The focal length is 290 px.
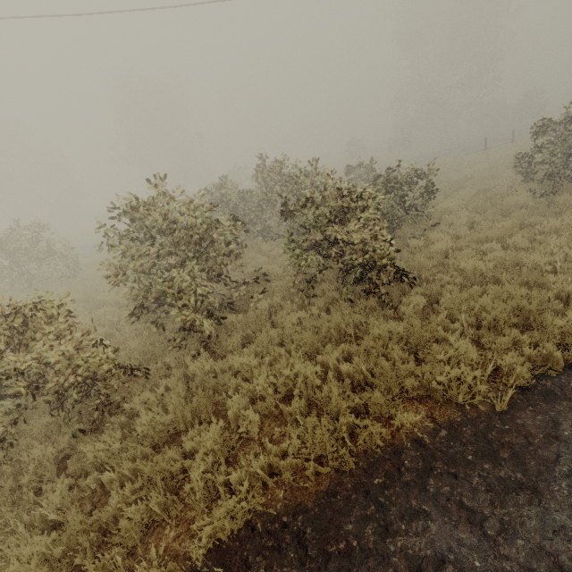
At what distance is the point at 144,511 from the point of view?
369cm

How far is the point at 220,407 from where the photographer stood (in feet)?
17.2

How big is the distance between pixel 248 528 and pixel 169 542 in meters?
0.98

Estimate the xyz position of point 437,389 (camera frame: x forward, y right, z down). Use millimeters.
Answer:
(4234, 2243, 1528)

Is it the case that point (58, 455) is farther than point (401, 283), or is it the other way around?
point (401, 283)

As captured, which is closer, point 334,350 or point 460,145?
point 334,350

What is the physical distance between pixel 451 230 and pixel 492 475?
7748 mm

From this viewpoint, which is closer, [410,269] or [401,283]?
[401,283]

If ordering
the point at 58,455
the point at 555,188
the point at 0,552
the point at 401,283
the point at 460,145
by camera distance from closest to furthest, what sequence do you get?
1. the point at 0,552
2. the point at 58,455
3. the point at 401,283
4. the point at 555,188
5. the point at 460,145

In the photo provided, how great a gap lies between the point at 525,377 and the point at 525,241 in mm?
5018

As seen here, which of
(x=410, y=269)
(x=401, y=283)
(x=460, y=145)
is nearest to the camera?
(x=401, y=283)

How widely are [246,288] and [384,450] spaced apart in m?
5.53

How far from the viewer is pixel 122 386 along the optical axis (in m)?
5.32

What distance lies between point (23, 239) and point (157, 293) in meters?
14.2

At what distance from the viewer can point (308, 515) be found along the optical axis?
3404 mm

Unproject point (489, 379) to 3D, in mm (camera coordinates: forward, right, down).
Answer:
(4477, 3183, 1462)

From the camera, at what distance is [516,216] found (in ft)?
29.7

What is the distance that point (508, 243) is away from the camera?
7.63m

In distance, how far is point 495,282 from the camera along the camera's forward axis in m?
6.66

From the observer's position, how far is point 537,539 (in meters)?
2.81
